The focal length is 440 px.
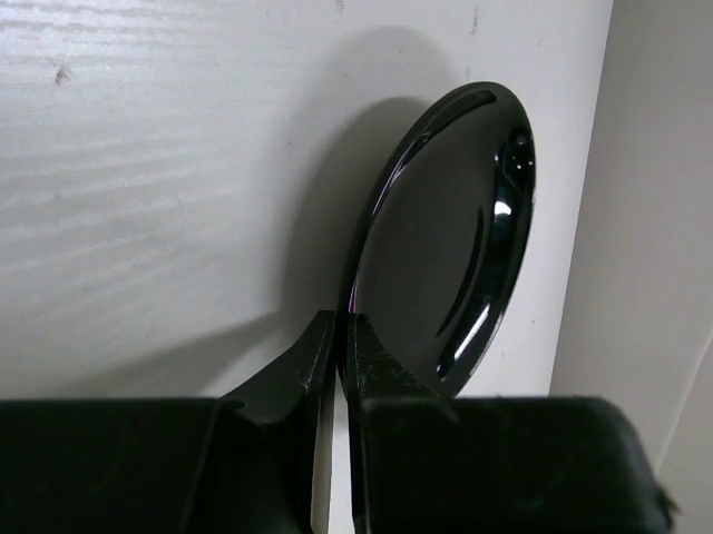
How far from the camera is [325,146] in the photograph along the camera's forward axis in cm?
14.6

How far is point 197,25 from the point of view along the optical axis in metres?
0.104

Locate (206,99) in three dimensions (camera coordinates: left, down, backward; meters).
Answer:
(0.039, -0.044, -0.110)

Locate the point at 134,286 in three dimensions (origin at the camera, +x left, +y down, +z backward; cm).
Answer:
(5.6, 0.3, -10.8)

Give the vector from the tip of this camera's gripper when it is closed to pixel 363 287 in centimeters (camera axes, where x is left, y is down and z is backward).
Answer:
(-0.7, -1.1, -0.7)

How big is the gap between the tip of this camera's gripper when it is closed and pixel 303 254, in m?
0.026

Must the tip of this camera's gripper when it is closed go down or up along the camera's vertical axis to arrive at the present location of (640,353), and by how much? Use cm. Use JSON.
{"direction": "down", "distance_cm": 8.2}

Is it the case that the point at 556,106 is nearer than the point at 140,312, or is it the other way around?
the point at 140,312

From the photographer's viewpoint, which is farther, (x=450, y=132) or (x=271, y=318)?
(x=450, y=132)

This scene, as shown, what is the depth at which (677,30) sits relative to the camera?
394 millimetres

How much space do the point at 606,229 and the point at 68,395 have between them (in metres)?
0.534

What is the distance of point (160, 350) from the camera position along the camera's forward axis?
0.117 meters

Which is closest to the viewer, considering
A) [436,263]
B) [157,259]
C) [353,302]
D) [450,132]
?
[157,259]

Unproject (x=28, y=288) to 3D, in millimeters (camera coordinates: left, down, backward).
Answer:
(69, 3, -90)

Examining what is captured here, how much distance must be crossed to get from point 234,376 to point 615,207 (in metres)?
0.483

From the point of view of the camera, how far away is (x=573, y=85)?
33.6 centimetres

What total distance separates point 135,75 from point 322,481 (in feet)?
0.326

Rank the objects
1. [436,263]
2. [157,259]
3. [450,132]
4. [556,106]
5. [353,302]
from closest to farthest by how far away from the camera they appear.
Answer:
[157,259]
[353,302]
[450,132]
[436,263]
[556,106]

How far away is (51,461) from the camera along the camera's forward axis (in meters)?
0.031

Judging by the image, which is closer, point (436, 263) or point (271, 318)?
point (271, 318)

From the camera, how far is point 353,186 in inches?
6.39

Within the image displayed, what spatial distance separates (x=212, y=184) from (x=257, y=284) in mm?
35

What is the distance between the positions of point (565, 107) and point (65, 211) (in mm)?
349

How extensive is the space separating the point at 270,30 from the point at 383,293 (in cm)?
9.7

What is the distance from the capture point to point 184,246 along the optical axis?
0.116 m

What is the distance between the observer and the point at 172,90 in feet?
0.338

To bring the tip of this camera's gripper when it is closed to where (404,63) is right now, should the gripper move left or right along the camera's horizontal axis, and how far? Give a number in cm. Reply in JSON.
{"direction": "right", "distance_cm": 2.3}
